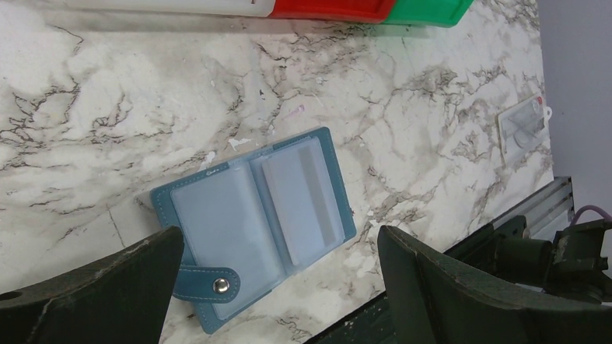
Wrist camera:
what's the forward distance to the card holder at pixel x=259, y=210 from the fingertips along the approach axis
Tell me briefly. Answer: Close to 6.7 centimeters.
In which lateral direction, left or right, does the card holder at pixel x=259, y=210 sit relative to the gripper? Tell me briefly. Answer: Hmm, left.
